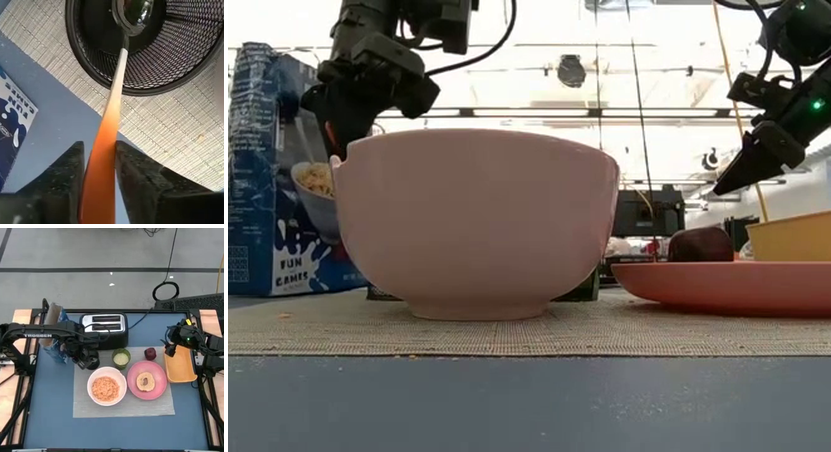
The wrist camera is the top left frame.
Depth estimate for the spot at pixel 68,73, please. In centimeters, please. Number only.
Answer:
21.4
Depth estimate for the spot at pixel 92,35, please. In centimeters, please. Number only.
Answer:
19.7
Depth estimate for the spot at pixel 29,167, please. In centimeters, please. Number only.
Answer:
26.3
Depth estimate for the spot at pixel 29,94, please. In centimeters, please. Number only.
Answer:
21.8
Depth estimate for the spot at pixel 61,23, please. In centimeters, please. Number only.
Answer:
19.2
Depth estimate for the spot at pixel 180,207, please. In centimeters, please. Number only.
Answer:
5.1
